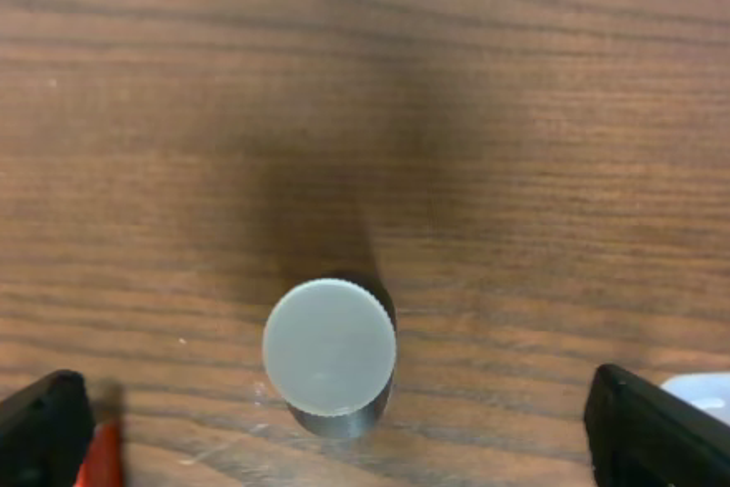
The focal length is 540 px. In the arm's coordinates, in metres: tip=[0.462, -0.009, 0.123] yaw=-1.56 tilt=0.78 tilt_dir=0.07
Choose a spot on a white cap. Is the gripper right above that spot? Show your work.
White cap: pixel (330, 328)
Going straight down, the gripper lands at: (326, 395)
Offset right in the picture ≈ 0.001 m
Offset up in the picture ≈ 0.014 m
Picture right, in the arm's axes = (cos(yaw), sin(yaw)) = (cos(-1.56), sin(-1.56)) = (0.011, -1.000)
Picture up, in the arm's axes = (-sin(yaw), cos(yaw)) = (1.000, 0.011)
Move = offset right × picture right + offset up × picture up = 0.001 × (0.011, -1.000) + 0.014 × (1.000, 0.011) = (0.014, -0.001) m
New position = tip + move = (0.462, -0.009) + (0.014, -0.001) = (0.476, -0.010) m
Distance to move = √(0.014² + (-0.001)²) = 0.014 m
Lined up (within 0.02 m)? 0.014 < 0.02, so yes
